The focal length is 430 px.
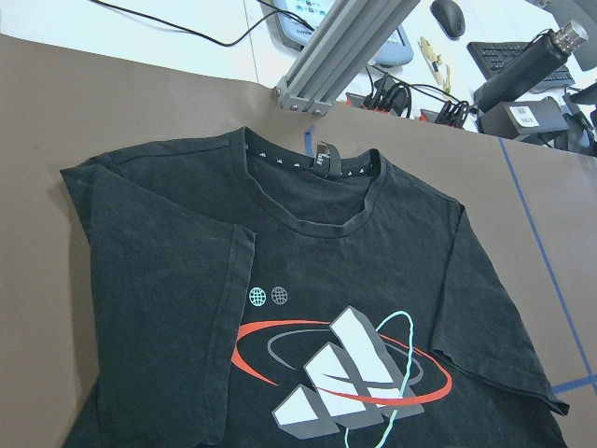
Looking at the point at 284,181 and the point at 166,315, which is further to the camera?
the point at 284,181

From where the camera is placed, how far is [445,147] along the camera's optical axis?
66.0 cm

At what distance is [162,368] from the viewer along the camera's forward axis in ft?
1.120

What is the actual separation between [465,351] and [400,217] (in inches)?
6.83

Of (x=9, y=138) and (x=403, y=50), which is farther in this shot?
(x=403, y=50)

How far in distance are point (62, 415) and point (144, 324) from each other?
82 millimetres

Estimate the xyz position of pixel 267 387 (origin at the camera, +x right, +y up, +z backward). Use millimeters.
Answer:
(-28, -141, -379)

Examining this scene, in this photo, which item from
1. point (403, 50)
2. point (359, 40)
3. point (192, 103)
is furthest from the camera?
point (403, 50)

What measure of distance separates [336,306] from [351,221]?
101 mm

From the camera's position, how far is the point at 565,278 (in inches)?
26.43

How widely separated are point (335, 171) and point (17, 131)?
0.316 metres

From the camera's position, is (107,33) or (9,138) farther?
(107,33)

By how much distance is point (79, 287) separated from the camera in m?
0.347

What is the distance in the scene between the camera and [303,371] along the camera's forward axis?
0.401 metres

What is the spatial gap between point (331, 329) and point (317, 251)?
0.082m

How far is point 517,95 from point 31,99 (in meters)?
0.908

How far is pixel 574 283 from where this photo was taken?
67.6cm

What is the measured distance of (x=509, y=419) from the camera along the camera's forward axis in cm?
49.3

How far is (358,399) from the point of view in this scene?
415mm

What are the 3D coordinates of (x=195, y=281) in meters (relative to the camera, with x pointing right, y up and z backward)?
(-0.092, -0.049, -0.384)

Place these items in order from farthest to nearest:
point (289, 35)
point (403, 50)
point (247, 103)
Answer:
point (403, 50) > point (289, 35) > point (247, 103)

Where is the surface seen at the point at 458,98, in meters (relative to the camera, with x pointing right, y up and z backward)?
(0.347, 0.279, -0.945)

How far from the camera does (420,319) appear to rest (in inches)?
19.47
